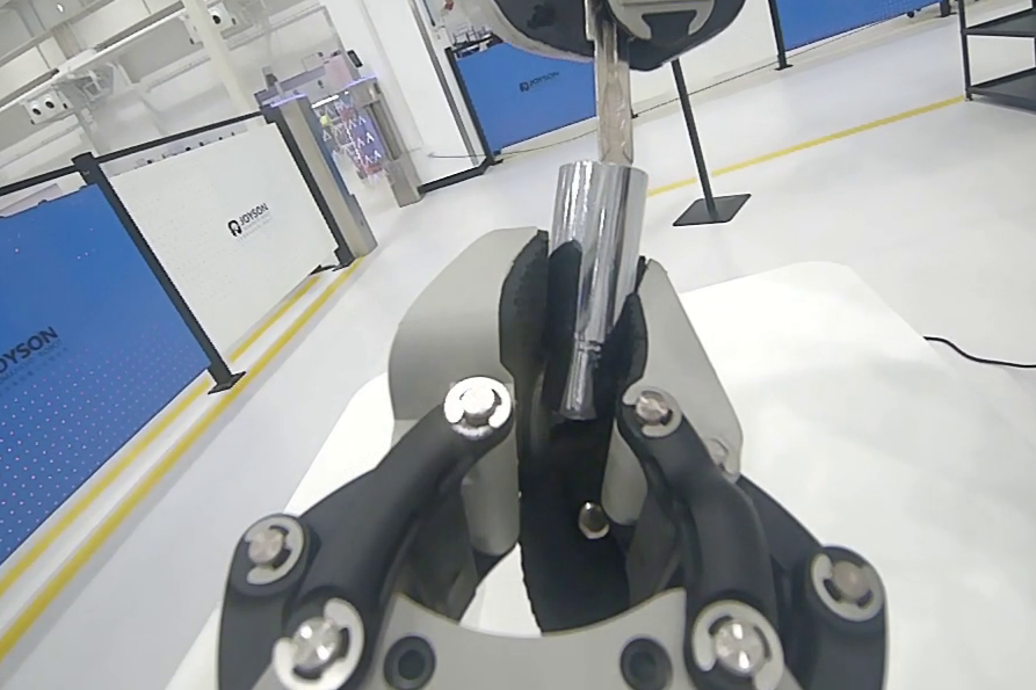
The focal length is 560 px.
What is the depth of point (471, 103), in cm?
527.7
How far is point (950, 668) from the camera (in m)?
0.241
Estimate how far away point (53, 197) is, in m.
2.085
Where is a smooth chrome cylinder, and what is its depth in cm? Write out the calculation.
Pixel: (600, 200)
Opposite edges: (573, 418), (605, 163)
Apparent size = sqrt((605 - 573)**2 + (418 - 163)**2) = 257 px
True size ~ 5.1 cm
Distance = focal length * true size / apparent size = 560 * 5.1 / 257 = 11.1 cm
